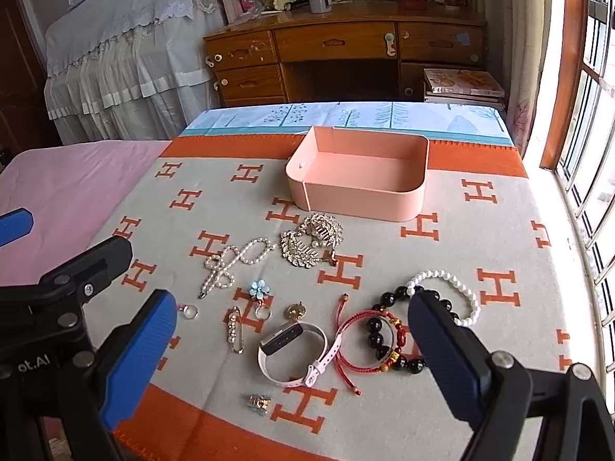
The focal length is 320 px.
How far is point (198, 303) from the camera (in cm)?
33.9
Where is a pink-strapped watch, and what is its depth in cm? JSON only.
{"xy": [292, 331], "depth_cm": 27.7}
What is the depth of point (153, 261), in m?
0.400
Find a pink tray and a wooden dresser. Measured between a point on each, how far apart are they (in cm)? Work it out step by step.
Pink tray: at (344, 171), depth ≈ 45.6 cm
Wooden dresser: at (364, 49), depth ≈ 109.8 cm
Gap across the image ≈ 58.4 cm
Depth gap = 109.8 - 45.6 = 64.2 cm
Total distance = sqrt(gap across the image^2 + depth gap^2) = sqrt(58.4^2 + 64.2^2) = 86.8 cm
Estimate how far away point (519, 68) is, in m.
0.600
